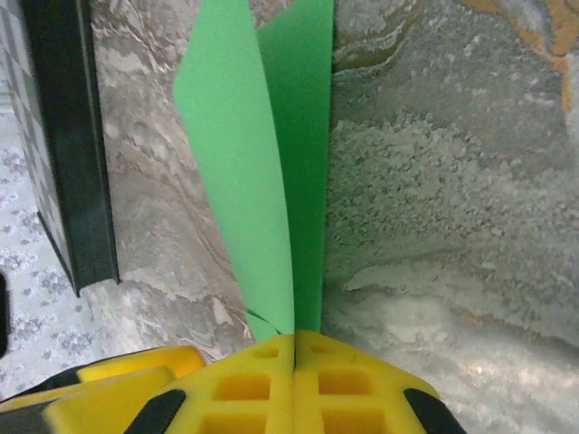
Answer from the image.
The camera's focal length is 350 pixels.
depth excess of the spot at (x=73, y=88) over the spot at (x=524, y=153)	19.7 cm
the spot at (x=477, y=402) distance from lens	9.9 cm
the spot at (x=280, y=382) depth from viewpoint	6.6 cm
